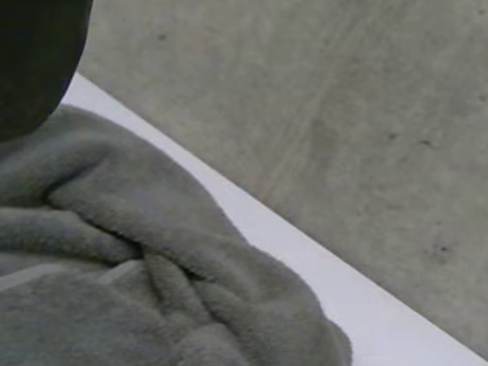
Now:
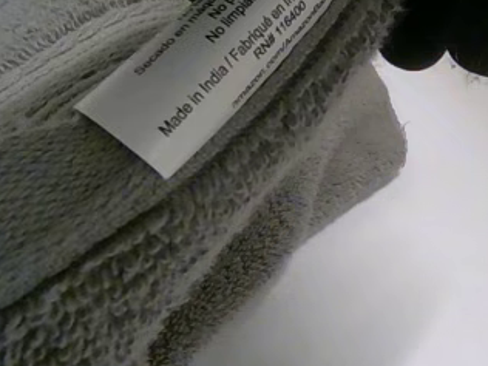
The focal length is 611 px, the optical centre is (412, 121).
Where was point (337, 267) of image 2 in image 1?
out of view
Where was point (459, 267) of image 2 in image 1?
out of view
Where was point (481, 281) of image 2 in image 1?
out of view
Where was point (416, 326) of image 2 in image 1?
out of view
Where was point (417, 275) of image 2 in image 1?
out of view
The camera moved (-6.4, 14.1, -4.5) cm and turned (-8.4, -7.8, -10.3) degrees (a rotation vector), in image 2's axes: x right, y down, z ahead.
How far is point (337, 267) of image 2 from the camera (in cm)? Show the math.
Same point in image 1: out of view, so can't triangulate
Depth by eye: about 28.5 cm
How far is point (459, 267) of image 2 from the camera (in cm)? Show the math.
Same point in image 1: out of view, so can't triangulate
Depth by eye: about 35.0 cm
